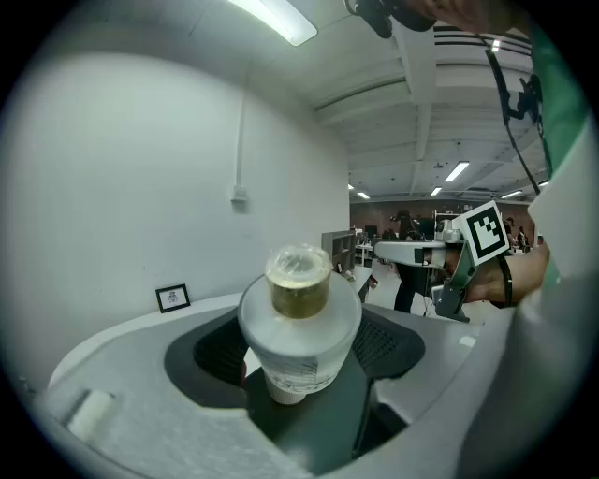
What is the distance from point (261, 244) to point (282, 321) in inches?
37.24

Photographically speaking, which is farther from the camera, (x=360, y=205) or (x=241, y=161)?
(x=360, y=205)

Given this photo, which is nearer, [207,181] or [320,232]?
[207,181]

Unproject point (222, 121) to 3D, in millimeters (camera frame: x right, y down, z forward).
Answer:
(-480, -728, 659)

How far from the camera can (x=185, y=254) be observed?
1.934ft

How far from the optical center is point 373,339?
0.060 meters

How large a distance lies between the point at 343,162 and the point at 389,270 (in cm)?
377.7

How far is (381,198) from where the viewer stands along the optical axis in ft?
16.997

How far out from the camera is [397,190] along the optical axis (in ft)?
15.977

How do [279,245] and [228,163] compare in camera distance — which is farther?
[279,245]

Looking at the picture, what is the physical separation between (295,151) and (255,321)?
1.453m

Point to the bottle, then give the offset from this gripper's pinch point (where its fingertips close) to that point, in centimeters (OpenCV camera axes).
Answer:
(300, 327), offset (-0.7, -1.2, -5.2)

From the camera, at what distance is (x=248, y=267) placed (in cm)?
88.5

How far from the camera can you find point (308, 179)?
4.599 feet

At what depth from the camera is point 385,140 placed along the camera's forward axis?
2.116m

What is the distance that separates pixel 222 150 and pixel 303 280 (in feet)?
3.137

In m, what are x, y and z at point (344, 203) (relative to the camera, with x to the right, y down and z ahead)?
(0.755, -0.577, 2.253)

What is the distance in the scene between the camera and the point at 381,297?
253.9cm
